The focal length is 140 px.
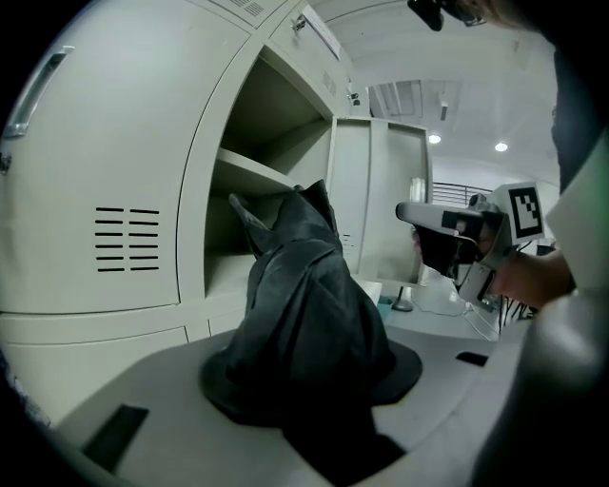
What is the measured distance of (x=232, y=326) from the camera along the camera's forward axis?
0.589 feet

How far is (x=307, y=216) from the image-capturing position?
12.8 cm

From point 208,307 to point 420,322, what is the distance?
1808 mm

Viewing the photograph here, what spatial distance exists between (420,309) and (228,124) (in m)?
2.410

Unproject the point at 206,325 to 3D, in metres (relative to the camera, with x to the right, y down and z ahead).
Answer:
(-0.127, 0.105, 0.149)

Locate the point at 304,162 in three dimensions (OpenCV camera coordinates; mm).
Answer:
(-2, -238, 380)

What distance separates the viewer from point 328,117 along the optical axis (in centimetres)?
30.6

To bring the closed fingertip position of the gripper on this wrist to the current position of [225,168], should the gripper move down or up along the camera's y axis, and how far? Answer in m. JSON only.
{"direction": "up", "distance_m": 0.186}

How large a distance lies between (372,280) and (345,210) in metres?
0.174

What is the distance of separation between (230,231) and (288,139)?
1.329ft

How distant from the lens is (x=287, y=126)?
0.380 m

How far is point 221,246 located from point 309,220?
0.499 m

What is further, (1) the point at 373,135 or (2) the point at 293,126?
(2) the point at 293,126

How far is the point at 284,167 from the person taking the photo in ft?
1.421

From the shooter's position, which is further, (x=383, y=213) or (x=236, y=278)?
(x=383, y=213)

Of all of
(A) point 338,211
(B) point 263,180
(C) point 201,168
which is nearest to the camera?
(C) point 201,168

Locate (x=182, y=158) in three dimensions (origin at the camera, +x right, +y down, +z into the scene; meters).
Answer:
(-0.124, -0.087, 0.105)

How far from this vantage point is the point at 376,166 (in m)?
0.292

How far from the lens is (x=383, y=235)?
29.9 centimetres

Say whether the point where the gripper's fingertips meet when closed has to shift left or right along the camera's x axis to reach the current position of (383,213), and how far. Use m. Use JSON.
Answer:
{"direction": "right", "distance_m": 0.168}

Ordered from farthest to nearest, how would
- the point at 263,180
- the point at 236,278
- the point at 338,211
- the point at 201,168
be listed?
the point at 338,211 → the point at 263,180 → the point at 236,278 → the point at 201,168

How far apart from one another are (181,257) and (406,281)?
0.411 meters

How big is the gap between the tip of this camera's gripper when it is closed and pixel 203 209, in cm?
15.2

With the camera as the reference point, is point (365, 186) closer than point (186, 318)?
No

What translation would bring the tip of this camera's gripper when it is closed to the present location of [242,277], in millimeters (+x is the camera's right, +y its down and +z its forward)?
(-124, 6, 137)

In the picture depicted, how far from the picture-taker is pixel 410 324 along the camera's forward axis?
1.128 metres

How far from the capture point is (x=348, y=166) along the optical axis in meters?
0.321
